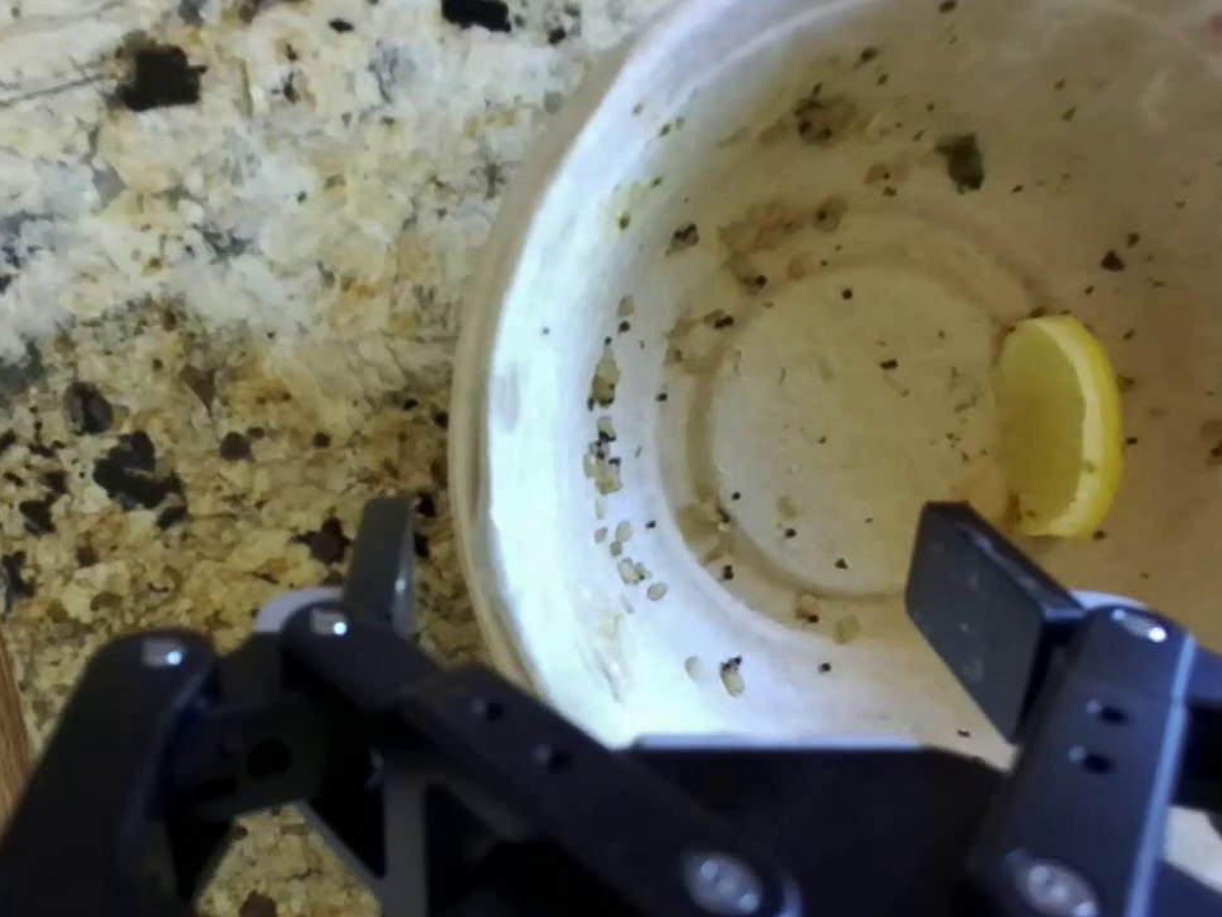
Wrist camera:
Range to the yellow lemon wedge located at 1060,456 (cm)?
Around 21.8 centimeters.
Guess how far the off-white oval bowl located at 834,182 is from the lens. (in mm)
Around 214 millimeters.
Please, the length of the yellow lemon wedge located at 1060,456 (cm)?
Around 5.2 centimeters.
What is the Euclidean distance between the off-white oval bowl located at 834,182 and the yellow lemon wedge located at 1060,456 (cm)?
Around 8.3 centimeters.
